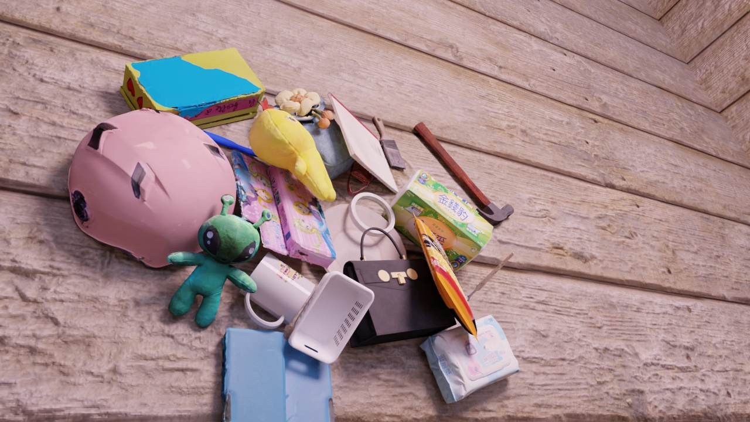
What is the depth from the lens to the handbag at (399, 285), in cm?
91.9
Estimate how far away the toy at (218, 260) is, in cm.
76.9
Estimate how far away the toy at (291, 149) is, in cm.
91.6
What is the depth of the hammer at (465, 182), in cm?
124.7
